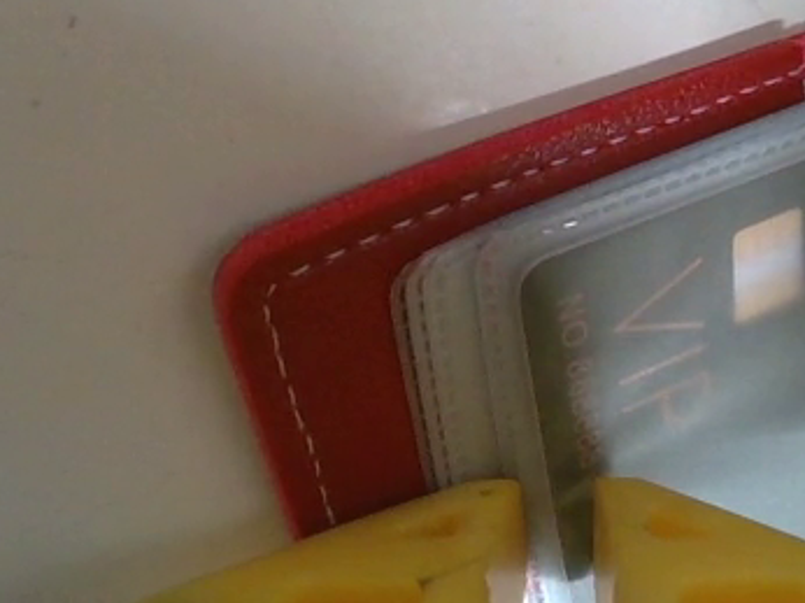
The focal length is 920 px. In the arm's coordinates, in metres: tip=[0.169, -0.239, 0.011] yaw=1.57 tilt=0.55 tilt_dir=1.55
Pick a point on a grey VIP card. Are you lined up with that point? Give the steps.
Grey VIP card: at (724, 320)
Where the gripper would land: (549, 520)
Gap right in the image ~ 0.020 m
Gap up in the image ~ 0.018 m
Image right, in the arm's axes = (cos(yaw), sin(yaw)) = (cos(1.57), sin(1.57)) = (0.001, 1.000)
Image up, in the arm's axes = (-sin(yaw), cos(yaw)) = (-1.000, 0.001)
Move = gap right * image right + gap up * image up = 0.020 * (0.001, 1.000) + 0.018 * (-1.000, 0.001) = (-0.018, 0.020) m
Target = tip + move = (0.169, -0.239) + (-0.018, 0.020) = (0.151, -0.219) m
Distance to move = sqrt((-0.018)**2 + 0.020**2) = 0.027 m
Lined up (within 0.02 m)? 0.027 >= 0.02, so no
